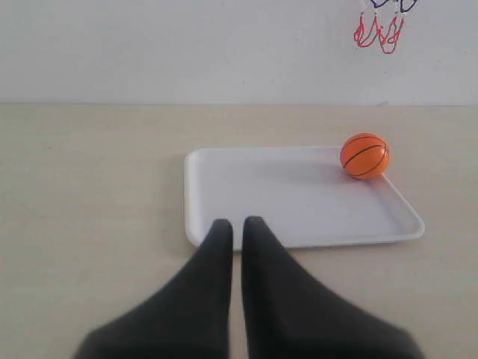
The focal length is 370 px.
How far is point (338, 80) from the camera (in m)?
0.68
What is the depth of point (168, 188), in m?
0.46
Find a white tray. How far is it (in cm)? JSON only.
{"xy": [297, 187], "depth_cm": 46.7}
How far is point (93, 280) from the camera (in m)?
0.33
